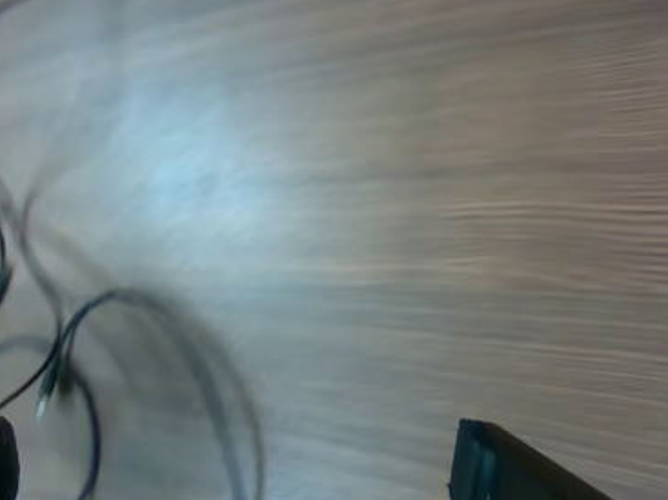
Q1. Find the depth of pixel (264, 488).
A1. 327 mm.

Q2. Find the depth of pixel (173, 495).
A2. 354 mm.

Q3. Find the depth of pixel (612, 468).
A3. 261 mm.

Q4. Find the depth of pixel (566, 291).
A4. 263 mm.

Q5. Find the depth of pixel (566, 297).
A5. 263 mm.

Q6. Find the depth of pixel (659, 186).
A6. 249 mm.

